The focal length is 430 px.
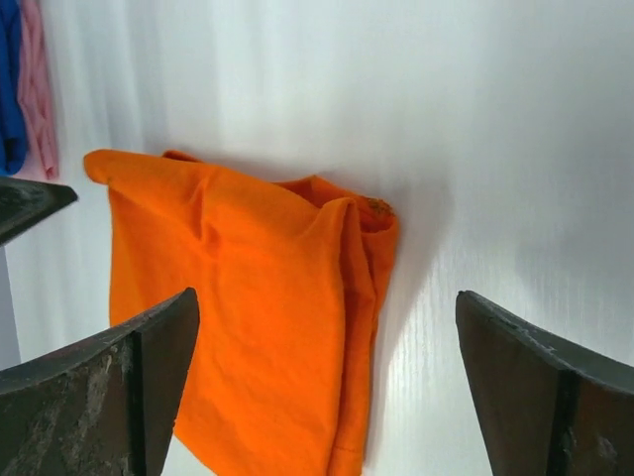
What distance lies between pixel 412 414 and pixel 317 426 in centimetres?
5.1

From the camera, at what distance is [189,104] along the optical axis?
12.06 inches

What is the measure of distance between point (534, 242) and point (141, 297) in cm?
28.6

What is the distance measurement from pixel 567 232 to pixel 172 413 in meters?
0.15

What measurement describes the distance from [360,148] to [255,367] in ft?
0.46

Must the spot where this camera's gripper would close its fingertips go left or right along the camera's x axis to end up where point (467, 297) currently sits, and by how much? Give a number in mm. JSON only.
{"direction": "right", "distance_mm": 46}

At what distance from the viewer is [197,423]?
0.30 m

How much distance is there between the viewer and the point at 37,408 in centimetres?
6.9

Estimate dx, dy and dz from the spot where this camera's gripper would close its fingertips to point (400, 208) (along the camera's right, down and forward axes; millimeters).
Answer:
(36, -35, 53)

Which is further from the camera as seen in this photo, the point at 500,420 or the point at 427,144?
the point at 427,144

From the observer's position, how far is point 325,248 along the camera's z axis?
0.19 m

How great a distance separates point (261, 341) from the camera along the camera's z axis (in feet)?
0.80

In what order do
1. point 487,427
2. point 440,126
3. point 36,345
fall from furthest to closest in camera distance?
point 36,345, point 440,126, point 487,427

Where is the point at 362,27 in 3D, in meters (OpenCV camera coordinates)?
(0.022, -0.102, 0.205)

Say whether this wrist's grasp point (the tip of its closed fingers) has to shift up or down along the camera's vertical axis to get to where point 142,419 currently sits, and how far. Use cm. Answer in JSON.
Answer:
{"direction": "down", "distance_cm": 2.3}

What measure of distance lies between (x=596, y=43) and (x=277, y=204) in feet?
0.48

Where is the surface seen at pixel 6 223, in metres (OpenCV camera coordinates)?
(-0.191, -0.009, 0.270)

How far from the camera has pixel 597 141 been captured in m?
0.15

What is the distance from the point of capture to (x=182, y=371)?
0.442ft

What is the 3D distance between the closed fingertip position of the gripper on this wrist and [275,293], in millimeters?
81

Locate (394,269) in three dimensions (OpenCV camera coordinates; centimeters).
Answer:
(3.8, 1.5, 20.7)

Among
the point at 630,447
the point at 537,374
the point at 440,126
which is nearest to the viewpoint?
the point at 630,447

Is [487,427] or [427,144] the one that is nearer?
[487,427]

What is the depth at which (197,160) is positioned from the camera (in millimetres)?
302

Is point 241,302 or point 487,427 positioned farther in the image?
point 241,302

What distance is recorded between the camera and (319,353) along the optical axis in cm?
21.2

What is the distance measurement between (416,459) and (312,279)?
10.6 cm
